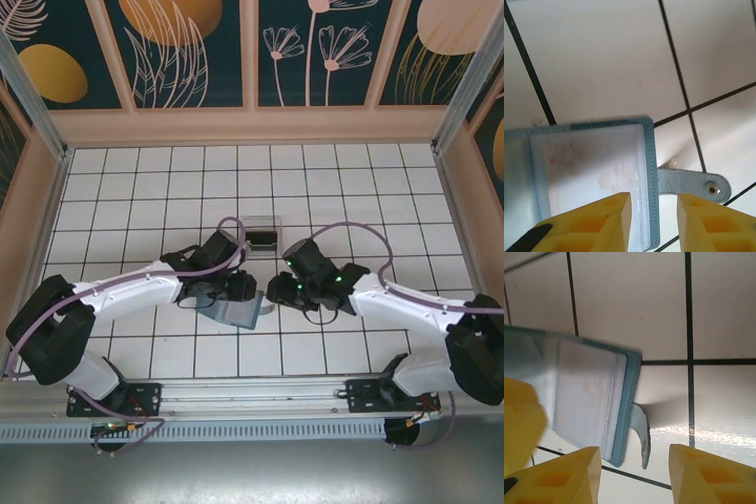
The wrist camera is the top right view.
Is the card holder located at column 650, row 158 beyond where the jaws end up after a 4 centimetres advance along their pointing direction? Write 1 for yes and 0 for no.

1

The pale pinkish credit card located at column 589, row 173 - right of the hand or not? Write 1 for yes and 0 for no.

0

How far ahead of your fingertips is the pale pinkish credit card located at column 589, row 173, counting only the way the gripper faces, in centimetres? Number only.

4.2

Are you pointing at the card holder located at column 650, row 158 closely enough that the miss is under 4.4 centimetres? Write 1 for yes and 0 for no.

1

